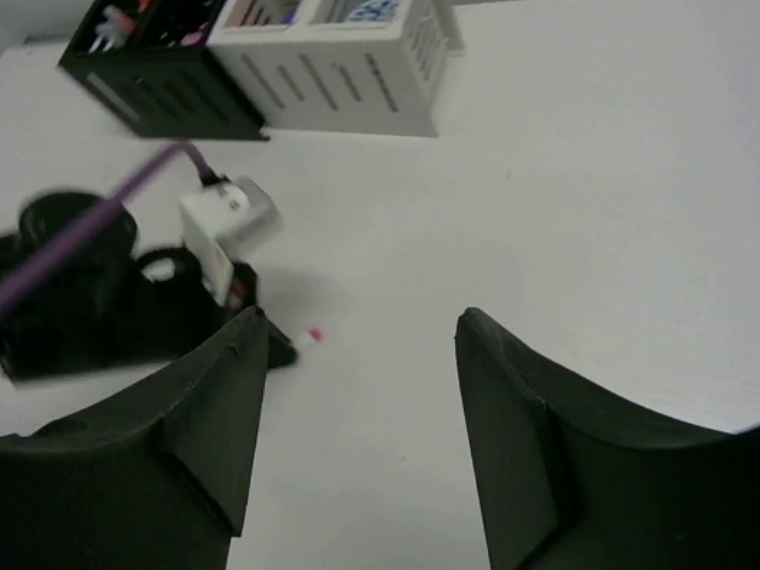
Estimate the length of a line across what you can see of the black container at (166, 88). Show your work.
Actual size ≈ 14.5 cm
Edges: (150, 3), (167, 137)
Apparent size = √((167 - 150)² + (137 - 3)²) = 135 px
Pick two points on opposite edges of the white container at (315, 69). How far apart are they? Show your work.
Actual size ≈ 24.0 cm
Edges: (208, 39), (461, 39)
Apparent size = 461 - 208 = 253 px
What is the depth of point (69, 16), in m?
0.901
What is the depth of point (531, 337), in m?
0.418
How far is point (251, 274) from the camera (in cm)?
37.6
